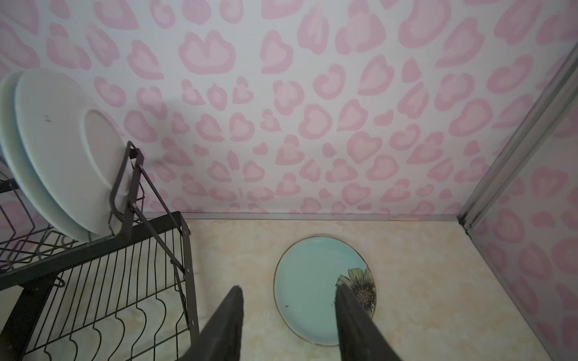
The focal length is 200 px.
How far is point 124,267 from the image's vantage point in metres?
0.454

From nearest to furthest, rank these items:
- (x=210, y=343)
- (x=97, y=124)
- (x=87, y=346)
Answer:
(x=210, y=343) < (x=97, y=124) < (x=87, y=346)

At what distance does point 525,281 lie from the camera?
16.07 inches

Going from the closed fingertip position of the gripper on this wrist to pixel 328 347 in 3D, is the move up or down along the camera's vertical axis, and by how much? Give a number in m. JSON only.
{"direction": "down", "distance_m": 0.216}

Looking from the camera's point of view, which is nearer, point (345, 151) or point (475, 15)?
point (475, 15)

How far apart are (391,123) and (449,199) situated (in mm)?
279

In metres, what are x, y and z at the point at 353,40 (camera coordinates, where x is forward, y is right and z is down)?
(0.330, 0.110, -0.216)

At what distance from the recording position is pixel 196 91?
398 millimetres

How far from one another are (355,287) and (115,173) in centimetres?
44.0

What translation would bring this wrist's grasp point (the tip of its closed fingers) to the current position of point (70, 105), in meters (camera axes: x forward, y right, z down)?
(0.124, -0.236, -0.128)

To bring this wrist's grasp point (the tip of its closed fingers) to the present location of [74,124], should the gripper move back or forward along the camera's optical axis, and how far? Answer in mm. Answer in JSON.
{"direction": "forward", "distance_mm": 119}

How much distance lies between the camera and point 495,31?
0.306 meters

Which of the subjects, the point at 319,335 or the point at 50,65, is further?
the point at 50,65

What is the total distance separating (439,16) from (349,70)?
13.9 centimetres

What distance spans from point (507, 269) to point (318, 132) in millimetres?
506

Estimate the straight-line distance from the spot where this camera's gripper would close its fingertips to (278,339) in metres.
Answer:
0.340

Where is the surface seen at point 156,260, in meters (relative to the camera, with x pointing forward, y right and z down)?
(0.463, -0.301, 0.170)

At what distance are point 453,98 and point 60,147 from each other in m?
0.564

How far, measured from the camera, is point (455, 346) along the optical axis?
1.108 ft

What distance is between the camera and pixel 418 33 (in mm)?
318

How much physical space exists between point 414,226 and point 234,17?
57.1 centimetres

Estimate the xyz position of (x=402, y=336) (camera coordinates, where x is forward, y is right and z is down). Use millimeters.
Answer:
(352, 203, 253)

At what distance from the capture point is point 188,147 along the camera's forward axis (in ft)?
1.567

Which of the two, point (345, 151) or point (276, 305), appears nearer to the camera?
point (276, 305)

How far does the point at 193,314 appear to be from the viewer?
353 millimetres

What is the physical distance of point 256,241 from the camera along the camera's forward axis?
0.505 meters

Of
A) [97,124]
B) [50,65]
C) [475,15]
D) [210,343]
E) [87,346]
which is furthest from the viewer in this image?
[50,65]
